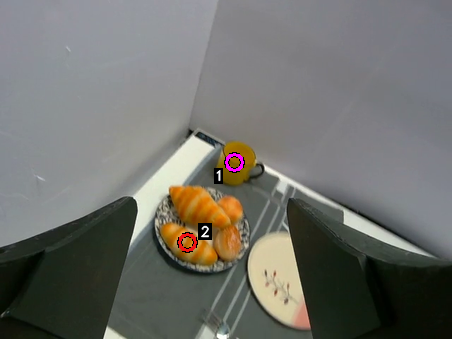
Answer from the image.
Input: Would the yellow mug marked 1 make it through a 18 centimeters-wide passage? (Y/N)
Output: Y
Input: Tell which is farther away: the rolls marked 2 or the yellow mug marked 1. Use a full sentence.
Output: Out of the rolls marked 2 and the yellow mug marked 1, the one further from the camera is the yellow mug.
